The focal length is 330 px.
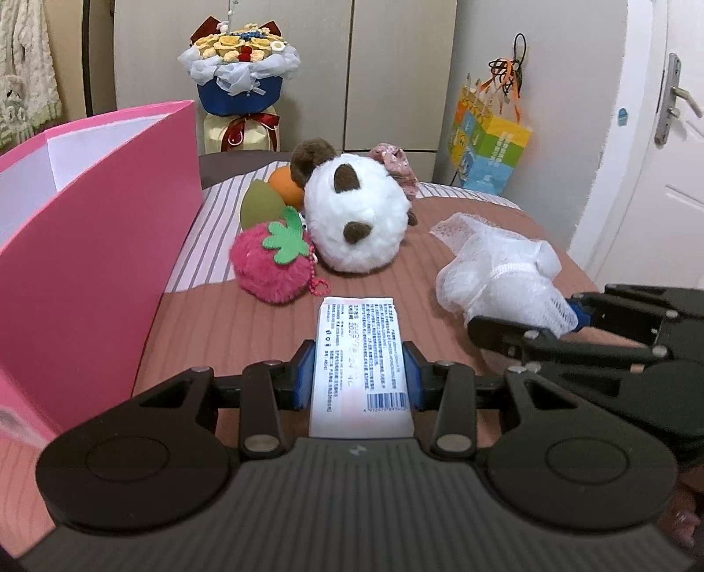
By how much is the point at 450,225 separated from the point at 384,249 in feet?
0.159

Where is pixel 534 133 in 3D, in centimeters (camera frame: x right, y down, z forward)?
(41.2, -31.7, 62.8)

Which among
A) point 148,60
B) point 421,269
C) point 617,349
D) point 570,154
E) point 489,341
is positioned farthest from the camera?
point 148,60

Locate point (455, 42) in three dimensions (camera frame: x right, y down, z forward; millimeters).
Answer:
(347, -796, 898)

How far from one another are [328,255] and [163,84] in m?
0.878

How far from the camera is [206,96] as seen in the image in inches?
23.04

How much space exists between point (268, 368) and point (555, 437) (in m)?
0.088

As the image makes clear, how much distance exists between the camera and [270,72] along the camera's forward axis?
58.3 centimetres

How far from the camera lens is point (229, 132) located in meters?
0.669

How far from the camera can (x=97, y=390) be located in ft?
0.346

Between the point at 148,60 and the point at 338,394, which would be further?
the point at 148,60

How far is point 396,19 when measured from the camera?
769 millimetres

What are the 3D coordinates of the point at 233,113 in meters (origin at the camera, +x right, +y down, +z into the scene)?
(-0.269, -0.351, 0.635)

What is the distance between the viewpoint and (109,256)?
128mm

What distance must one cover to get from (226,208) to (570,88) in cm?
67.8

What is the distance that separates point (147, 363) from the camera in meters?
0.156

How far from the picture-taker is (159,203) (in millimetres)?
195

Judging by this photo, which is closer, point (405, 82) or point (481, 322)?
point (481, 322)

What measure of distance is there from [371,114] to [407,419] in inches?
39.40

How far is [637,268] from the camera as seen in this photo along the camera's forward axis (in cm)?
64.2

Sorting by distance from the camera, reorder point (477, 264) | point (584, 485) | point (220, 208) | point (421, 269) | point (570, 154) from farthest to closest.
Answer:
point (570, 154) → point (220, 208) → point (421, 269) → point (477, 264) → point (584, 485)

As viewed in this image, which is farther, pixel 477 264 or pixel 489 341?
pixel 477 264

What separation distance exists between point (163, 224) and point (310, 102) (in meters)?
0.820
